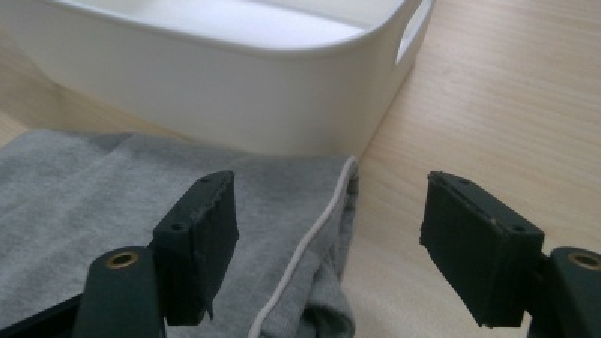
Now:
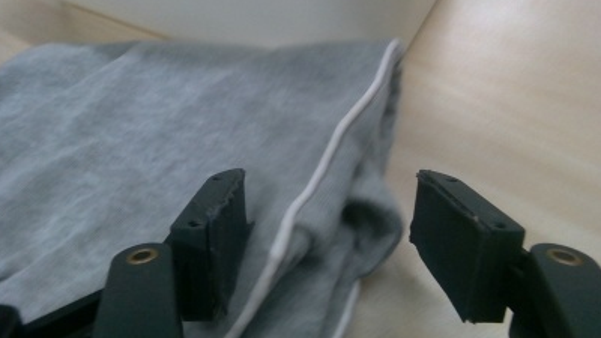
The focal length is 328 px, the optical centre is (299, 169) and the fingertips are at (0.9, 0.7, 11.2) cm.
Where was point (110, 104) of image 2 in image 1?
[102, 198]
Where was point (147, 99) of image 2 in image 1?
[137, 195]
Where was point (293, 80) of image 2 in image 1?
[266, 190]
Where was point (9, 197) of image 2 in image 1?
[4, 297]
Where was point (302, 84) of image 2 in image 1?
[274, 195]
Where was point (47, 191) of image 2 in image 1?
[39, 288]
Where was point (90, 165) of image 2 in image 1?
[81, 259]
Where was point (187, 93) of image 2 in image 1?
[173, 192]
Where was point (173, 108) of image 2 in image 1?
[160, 206]
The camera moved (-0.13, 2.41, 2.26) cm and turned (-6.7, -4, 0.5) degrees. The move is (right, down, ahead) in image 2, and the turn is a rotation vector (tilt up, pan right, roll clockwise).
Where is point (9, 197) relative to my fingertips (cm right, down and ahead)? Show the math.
Same point in image 1: (4, 297)
Lens distortion: small
Corrected for the turn = (4, 297) rotated by (6.7, 4, -0.5) degrees = (53, 251)
Parallax in y = 251 - 197 = 54 px
Pixels from centre = 251 - 169 = 82 px
Depth = (focal length * move down - pixels from centre * move ahead) / parallax = (328 * 2.41 - 82 * 2.26) / 54 = (790.48 - 185.32) / 54 = 605.16 / 54 = 11.2 cm
Right of the camera = (x - centre x) * depth / focal length = (9 - 299) * 11.2 / 328 = -9.9 cm
Down from the camera = (y - centre y) * depth / focal length = (197 - 169) * 11.2 / 328 = 1.0 cm
From the fingertips = (right, down, depth) - fingertips = (-9.9, 1.0, 11.2) - (0.9, 0.7, 11.2) = (-10.8, 0.3, 0.0) cm
Between the fingers? no
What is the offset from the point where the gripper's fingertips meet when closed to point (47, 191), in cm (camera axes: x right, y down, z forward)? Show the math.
Same point in image 1: (39, 288)
Lens distortion: small
Corrected for the turn = (39, 288) rotated by (6.7, 4, -0.5) degrees = (83, 243)
Parallax in y = 243 - 191 = 52 px
Pixels from centre = 243 - 169 = 74 px
Depth = (focal length * move down - pixels from centre * move ahead) / parallax = (328 * 2.41 - 74 * 2.26) / 52 = (790.48 - 167.24) / 52 = 623.24 / 52 = 12.0 cm
Right of the camera: about -9.4 cm
Down from the camera: about 0.8 cm
From the fingertips = (right, down, depth) - fingertips = (-9.4, 0.8, 12.0) - (0.9, 0.7, 11.2) = (-10.3, 0.1, 0.8) cm
Between the fingers? no
